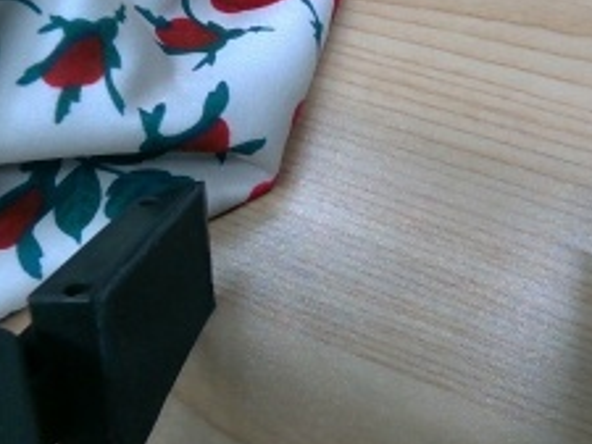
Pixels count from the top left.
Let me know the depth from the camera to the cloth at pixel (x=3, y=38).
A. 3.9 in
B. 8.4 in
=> A
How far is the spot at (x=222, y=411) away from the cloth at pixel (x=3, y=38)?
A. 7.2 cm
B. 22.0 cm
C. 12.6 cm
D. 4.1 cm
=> A
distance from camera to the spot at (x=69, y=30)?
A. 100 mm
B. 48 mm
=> A
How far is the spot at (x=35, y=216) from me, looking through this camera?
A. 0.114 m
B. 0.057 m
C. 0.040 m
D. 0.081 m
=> A
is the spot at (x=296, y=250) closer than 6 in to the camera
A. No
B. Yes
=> B
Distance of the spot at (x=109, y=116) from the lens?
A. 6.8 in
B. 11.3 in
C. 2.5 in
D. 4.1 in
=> D
